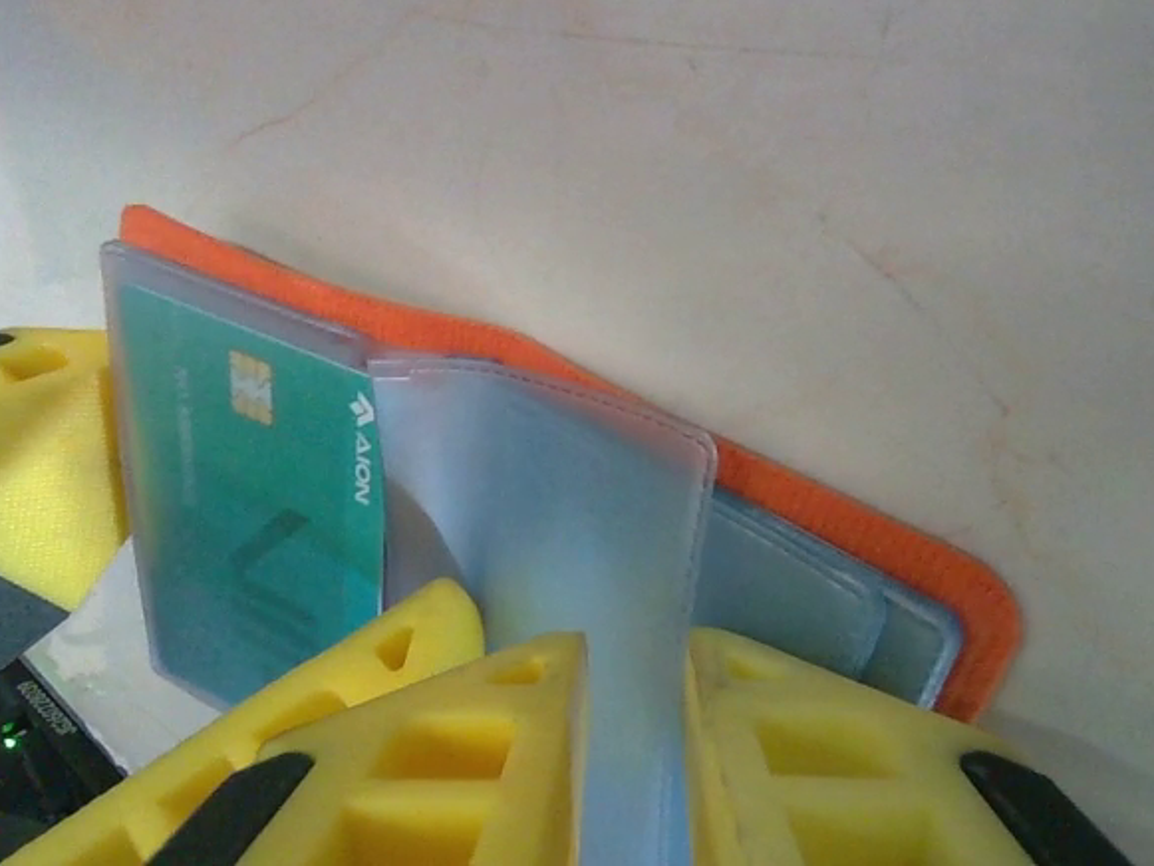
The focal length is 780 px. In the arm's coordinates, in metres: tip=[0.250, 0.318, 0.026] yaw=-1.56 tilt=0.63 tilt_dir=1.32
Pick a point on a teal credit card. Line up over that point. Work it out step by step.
Teal credit card: pixel (253, 430)
Spot straight below the gripper: (657, 646)
Offset right in the image ≈ -0.071 m
Offset up in the image ≈ 0.017 m
Image right, in the arm's axes = (cos(yaw), sin(yaw)) = (cos(-1.56), sin(-1.56)) = (0.011, -1.000)
Image up, in the arm's axes = (-sin(yaw), cos(yaw)) = (1.000, 0.011)
Move = offset right × image right + offset up × image up = -0.071 × (0.011, -1.000) + 0.017 × (1.000, 0.011) = (0.016, 0.071) m
Goal = tip + move = (0.250, 0.318) + (0.016, 0.071) = (0.266, 0.389) m
Length of the move = √(0.016² + 0.071²) = 0.073 m
Lined up already (within 0.02 m)? 0.073 ≥ 0.02, so no
